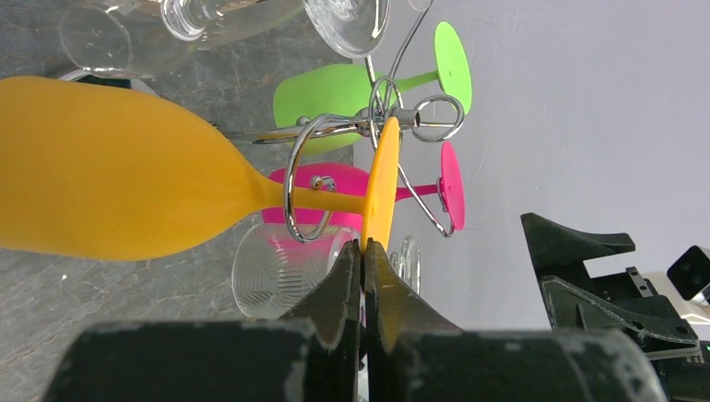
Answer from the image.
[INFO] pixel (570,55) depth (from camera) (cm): 69.3
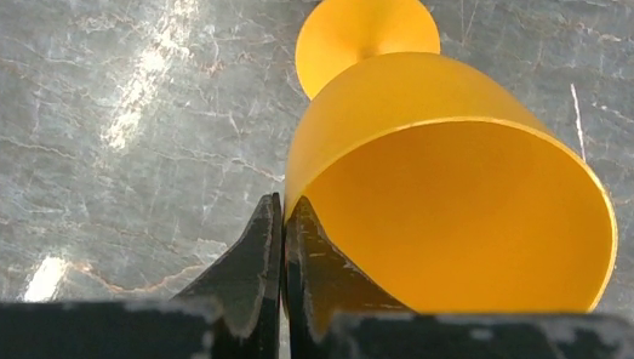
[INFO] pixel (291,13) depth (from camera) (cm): 28.9
